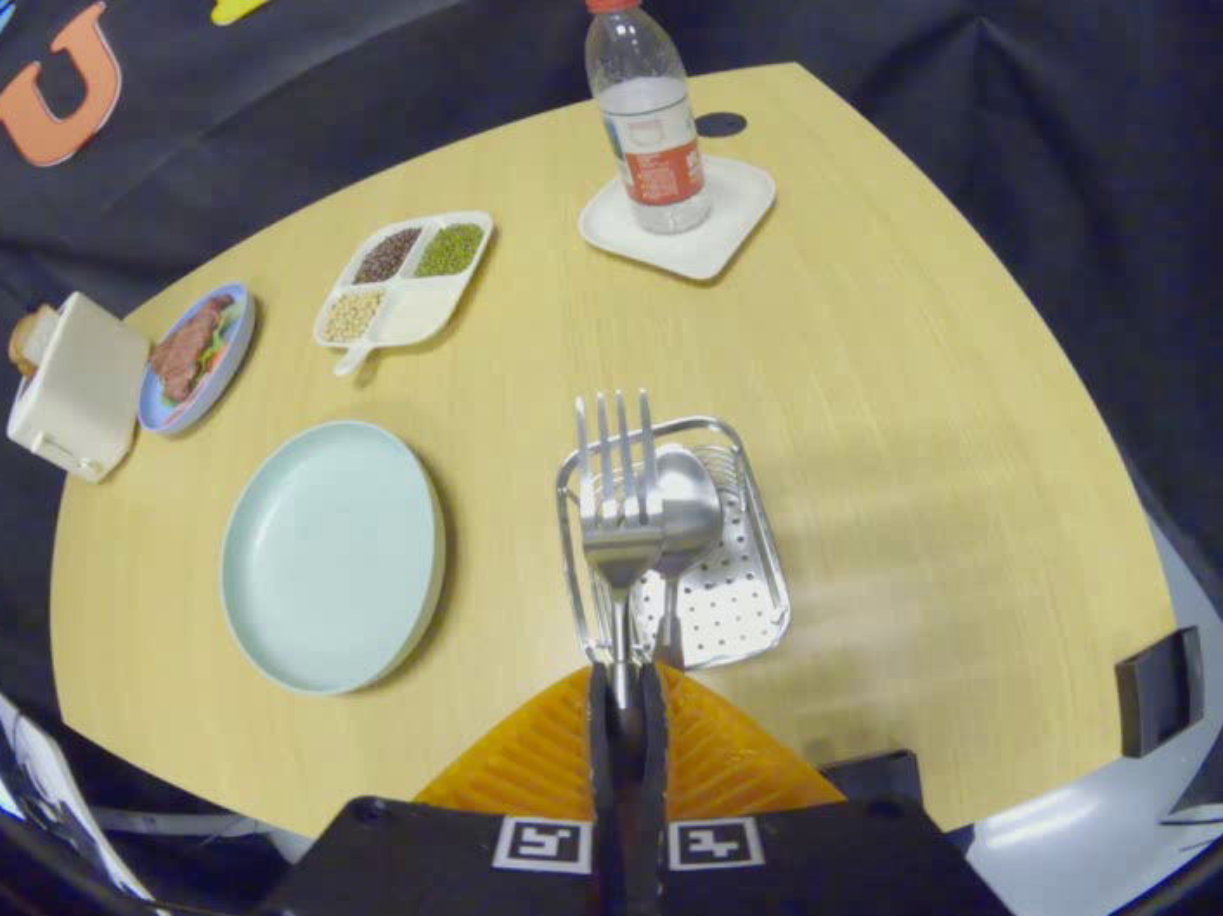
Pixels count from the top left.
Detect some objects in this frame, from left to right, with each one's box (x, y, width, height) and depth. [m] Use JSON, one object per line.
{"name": "blue oval plate", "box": [139, 282, 117, 154], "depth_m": 0.414}
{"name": "light blue plate", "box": [222, 421, 221, 273], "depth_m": 0.326}
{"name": "white divided tray", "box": [312, 211, 183, 165], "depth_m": 0.420}
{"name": "perforated metal tray", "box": [556, 417, 234, 253], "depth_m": 0.260}
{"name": "white square plate", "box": [579, 156, 197, 126], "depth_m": 0.411}

